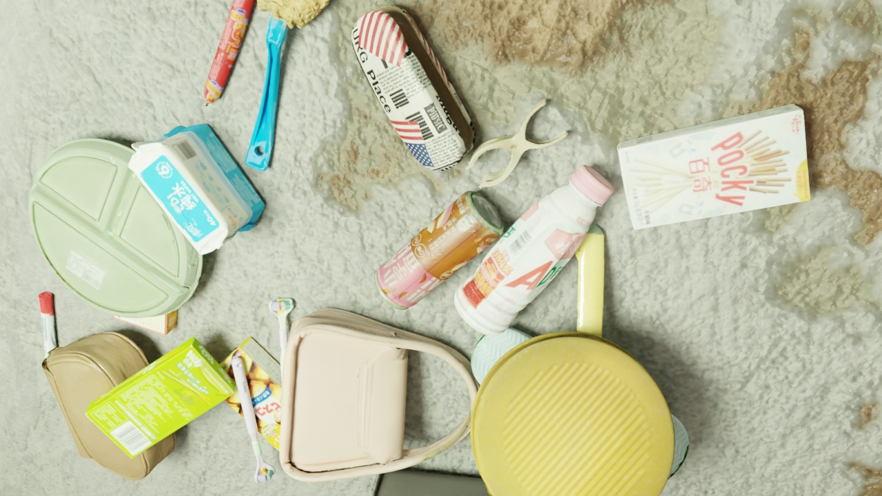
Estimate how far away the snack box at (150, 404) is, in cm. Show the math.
Opposite edges: (105, 434), (217, 362)
True size across the view ≈ 16.5 cm
Apparent size = √((217 - 105)² + (434 - 362)²) = 133 px
Focal length ≈ 630 px
Depth = focal length · true size / apparent size = 630 · 16.5 / 133 = 78.2 cm
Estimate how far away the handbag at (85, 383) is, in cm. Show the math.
Opposite edges: (82, 337), (143, 478)
True size across the view ≈ 20.7 cm
Apparent size = √((143 - 82)² + (478 - 337)²) = 154 px
Depth = focal length · true size / apparent size = 630 · 20.7 / 154 = 84.7 cm
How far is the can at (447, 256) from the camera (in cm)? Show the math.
Opposite edges: (385, 298), (494, 204)
True size across the view ≈ 15.2 cm
Apparent size = √((494 - 385)² + (298 - 204)²) = 144 px
Depth = focal length · true size / apparent size = 630 · 15.2 / 144 = 66.5 cm
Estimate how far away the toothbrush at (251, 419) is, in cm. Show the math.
Opposite edges: (239, 356), (266, 481)
True size across the view ≈ 16.5 cm
Apparent size = √((266 - 239)² + (481 - 356)²) = 128 px
Depth = focal length · true size / apparent size = 630 · 16.5 / 128 = 81.2 cm
